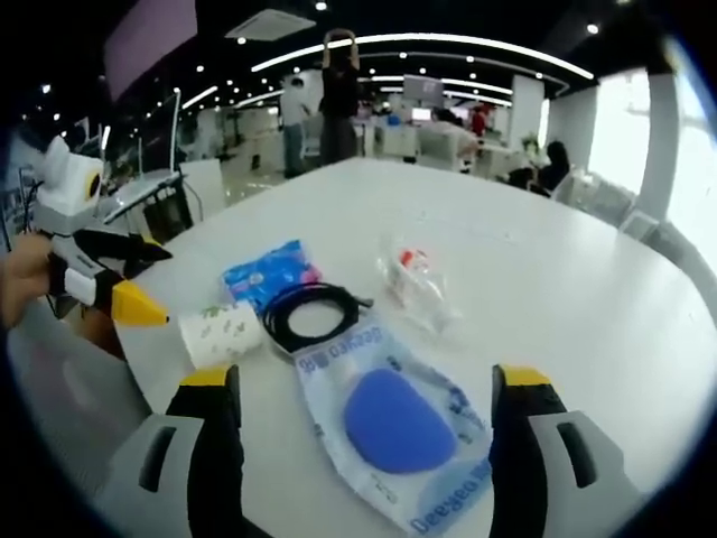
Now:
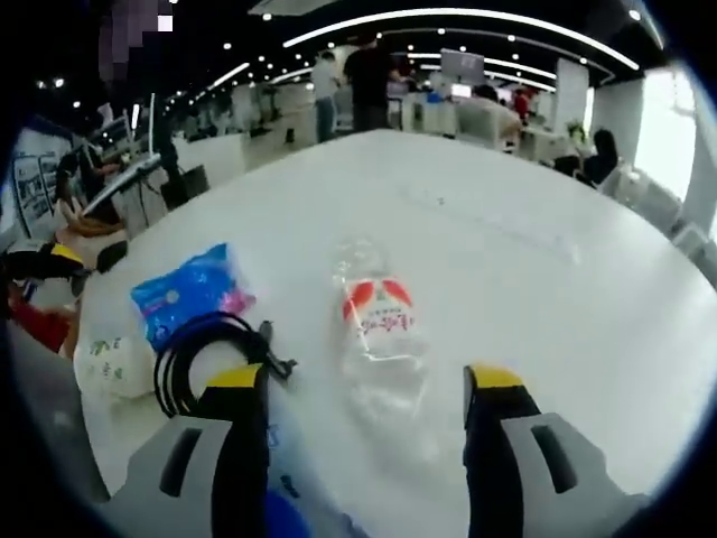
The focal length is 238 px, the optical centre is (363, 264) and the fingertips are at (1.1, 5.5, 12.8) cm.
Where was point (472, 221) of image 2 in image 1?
[448, 228]
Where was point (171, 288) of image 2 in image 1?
[256, 272]
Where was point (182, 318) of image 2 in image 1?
[271, 292]
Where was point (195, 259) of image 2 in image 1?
[273, 252]
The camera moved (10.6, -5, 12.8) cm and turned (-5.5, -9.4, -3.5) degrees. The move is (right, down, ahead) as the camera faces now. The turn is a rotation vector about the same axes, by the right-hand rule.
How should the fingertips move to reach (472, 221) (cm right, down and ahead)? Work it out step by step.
In image 1: (448, 228)
Lens distortion: too large to triangulate
Estimated depth: about 30.7 cm
Right of the camera: about 15.3 cm
Down from the camera: about -6.0 cm
From the fingertips = (right, down, depth) - fingertips = (15.3, -6.0, 30.7) - (1.1, 5.5, 12.8) = (14.2, -11.5, 17.9) cm
Between the fingers? no
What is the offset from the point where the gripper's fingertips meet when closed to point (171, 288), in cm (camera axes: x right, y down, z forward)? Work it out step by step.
In image 1: (256, 272)
Lens distortion: too large to triangulate
Estimated depth: about 18.8 cm
Right of the camera: about -20.0 cm
Down from the camera: about 2.6 cm
From the fingertips = (right, down, depth) - fingertips = (-20.0, 2.6, 18.8) - (1.1, 5.5, 12.8) = (-21.1, -2.9, 6.0) cm
Between the fingers? no
